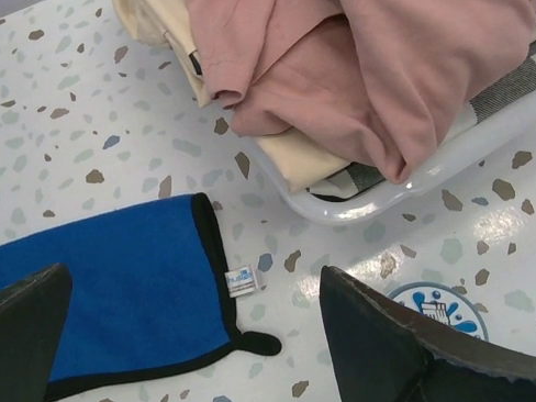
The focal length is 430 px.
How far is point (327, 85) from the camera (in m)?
0.25
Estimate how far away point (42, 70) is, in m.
0.47
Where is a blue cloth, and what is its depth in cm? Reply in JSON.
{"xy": [101, 279], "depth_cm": 36.8}
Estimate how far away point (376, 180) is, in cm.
26.3
